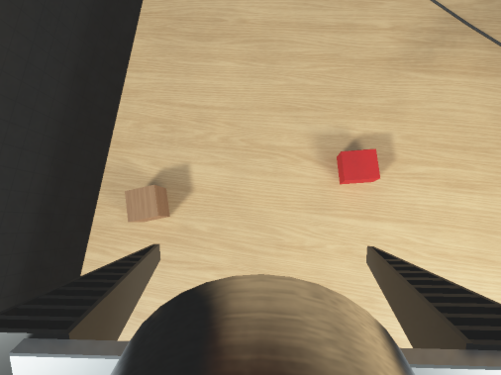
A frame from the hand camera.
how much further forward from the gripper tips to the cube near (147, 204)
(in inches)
8 inches from the fingertips.

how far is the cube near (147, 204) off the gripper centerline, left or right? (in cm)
14 centimeters left, approximately.

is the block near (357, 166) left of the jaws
No

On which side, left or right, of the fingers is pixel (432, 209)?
Confirmed: right.

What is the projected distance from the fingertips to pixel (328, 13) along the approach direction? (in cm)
Pixel (328, 13): 33 centimeters.

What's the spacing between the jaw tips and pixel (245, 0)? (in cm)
About 42 centimeters straight-line.

